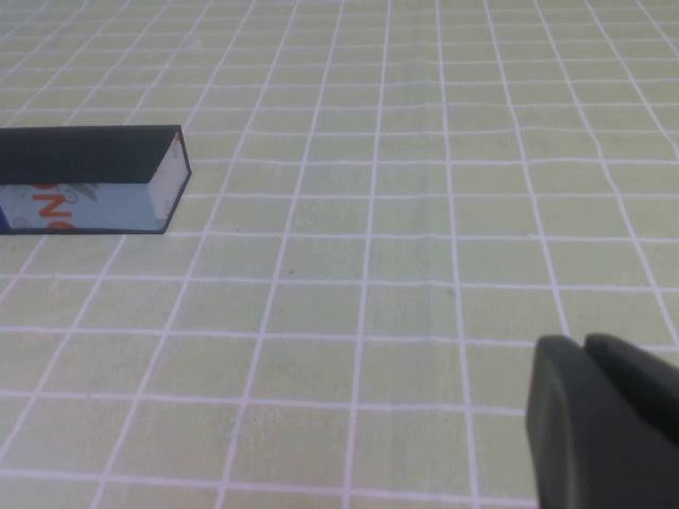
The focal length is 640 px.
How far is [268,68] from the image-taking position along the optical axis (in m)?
0.540

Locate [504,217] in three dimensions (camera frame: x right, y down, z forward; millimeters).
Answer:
(95, -28, 365)

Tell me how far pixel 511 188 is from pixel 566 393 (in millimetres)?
303

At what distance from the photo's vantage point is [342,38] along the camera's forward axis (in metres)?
0.585

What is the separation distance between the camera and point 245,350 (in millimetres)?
303

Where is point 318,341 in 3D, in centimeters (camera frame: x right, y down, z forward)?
(-0.9, 3.5, 30.4)

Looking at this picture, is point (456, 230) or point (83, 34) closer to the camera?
point (456, 230)

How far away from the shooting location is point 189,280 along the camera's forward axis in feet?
1.125

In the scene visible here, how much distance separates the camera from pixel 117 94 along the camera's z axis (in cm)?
51.7

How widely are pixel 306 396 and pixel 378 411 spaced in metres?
0.032

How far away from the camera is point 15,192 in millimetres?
361

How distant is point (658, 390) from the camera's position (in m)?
0.093

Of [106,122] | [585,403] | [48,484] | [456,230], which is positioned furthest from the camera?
[106,122]

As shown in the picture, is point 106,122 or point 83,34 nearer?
point 106,122

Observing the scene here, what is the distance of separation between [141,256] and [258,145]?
0.401 feet

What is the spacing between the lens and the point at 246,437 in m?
0.266

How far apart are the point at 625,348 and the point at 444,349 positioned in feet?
0.621

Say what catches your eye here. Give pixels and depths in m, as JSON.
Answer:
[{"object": "case", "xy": [90, 179], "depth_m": 0.356}]
